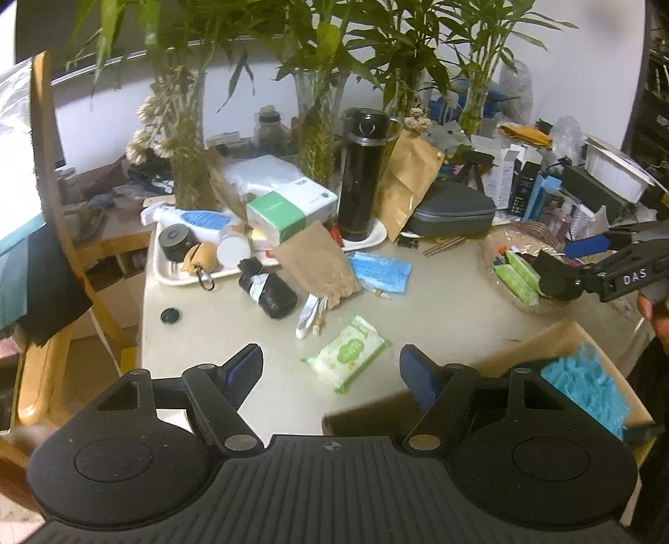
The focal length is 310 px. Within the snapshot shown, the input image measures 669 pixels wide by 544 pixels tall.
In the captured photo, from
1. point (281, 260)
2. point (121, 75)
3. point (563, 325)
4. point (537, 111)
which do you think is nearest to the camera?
point (563, 325)

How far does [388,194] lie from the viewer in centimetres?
58.4

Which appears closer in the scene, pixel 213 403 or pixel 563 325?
pixel 213 403

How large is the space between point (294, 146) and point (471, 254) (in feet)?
1.910

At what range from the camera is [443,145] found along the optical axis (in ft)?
2.273

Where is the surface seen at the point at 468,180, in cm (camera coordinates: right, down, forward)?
(36.1, -25.8, 72.6)

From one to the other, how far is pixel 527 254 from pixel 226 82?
101.8 centimetres

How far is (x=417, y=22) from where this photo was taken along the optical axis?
19.58 inches

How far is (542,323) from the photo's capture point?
44.8 centimetres

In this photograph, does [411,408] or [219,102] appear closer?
[411,408]

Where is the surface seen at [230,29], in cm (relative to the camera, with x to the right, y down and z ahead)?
(-17.0, -42.2, 37.7)

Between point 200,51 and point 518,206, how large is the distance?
78.0cm

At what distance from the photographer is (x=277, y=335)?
1.335 feet

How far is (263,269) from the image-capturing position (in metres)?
0.447

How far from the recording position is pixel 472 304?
0.478 m

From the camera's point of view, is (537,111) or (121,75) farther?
(537,111)

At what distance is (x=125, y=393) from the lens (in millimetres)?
75

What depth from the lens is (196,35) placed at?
1.155 feet

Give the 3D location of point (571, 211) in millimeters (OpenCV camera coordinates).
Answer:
(596, -165, 583)

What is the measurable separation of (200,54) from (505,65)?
135.3cm

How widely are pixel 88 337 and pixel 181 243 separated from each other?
2.435 ft

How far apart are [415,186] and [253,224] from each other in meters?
0.300

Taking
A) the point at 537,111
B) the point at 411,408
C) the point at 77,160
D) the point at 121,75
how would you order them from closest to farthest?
the point at 411,408 → the point at 121,75 → the point at 77,160 → the point at 537,111
